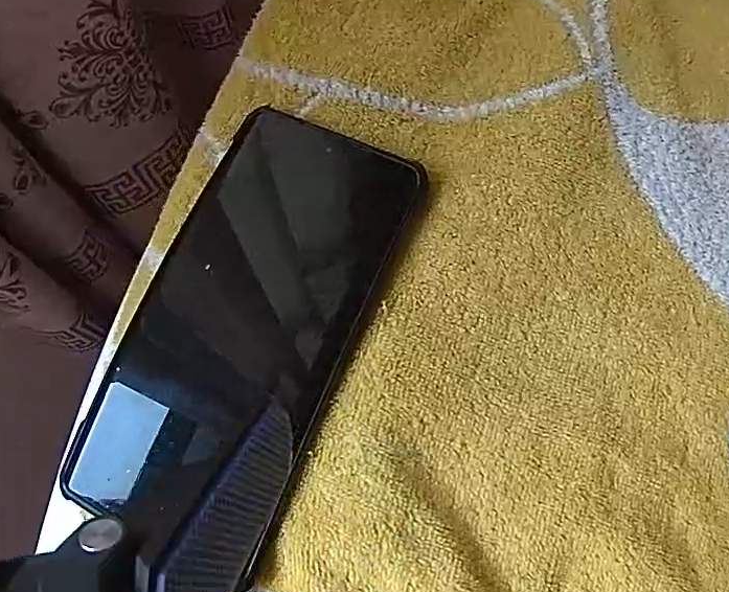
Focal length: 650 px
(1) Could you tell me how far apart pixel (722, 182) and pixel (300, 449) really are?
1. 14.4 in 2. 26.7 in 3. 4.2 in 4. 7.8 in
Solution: 4
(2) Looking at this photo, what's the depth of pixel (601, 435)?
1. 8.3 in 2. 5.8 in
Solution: 1
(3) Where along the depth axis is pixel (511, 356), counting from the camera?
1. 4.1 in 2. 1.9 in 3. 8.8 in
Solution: 3
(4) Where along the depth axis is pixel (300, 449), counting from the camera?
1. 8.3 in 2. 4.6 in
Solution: 1
